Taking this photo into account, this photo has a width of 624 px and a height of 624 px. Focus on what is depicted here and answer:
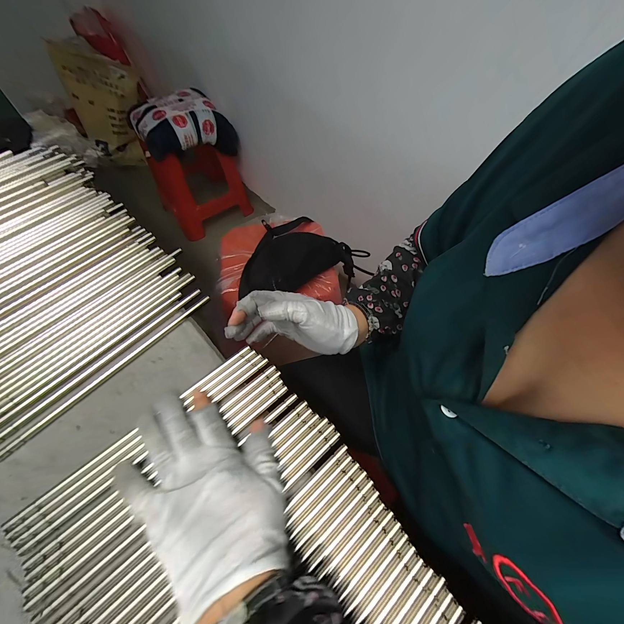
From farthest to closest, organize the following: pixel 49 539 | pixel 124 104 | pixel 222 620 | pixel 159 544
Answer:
1. pixel 124 104
2. pixel 49 539
3. pixel 159 544
4. pixel 222 620

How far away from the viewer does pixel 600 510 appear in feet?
0.340

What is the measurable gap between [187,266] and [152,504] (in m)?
1.300

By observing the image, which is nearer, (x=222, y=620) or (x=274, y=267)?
(x=222, y=620)

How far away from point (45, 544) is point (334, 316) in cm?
29.3

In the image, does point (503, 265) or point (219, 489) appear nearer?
point (503, 265)

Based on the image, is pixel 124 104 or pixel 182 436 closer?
pixel 182 436

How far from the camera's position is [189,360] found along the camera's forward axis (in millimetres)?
286

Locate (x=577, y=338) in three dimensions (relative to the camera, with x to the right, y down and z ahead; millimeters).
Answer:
(128, 13, 130)

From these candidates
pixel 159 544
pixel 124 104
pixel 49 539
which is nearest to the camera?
pixel 159 544

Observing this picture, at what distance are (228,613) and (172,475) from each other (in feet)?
0.306

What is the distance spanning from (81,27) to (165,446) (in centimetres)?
189.7

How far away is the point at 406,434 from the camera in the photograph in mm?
252

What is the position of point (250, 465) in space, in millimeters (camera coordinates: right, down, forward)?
(-48, 120, 212)

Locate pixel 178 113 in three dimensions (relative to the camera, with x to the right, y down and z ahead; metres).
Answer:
(-0.491, -0.731, 0.998)

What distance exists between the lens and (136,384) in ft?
0.892

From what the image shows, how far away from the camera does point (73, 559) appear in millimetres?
201

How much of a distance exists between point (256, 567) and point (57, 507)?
0.180 metres

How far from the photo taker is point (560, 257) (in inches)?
5.50

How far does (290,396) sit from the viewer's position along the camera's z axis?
261mm

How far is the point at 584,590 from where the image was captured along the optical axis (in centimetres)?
11.1

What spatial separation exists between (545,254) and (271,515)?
23.3 cm

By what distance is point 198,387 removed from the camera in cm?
26.5
